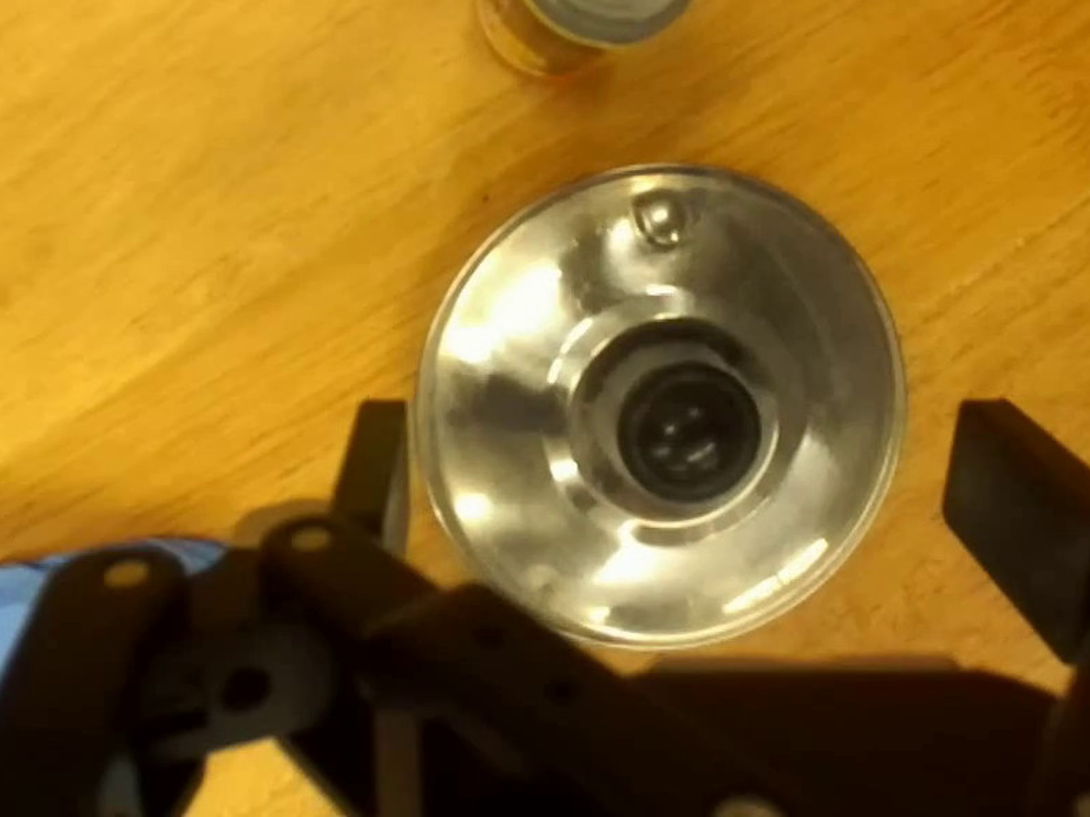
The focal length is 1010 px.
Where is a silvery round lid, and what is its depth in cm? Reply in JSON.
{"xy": [659, 418], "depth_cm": 17.7}
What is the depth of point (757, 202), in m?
0.191
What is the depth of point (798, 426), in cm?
19.2
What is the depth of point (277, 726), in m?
0.116
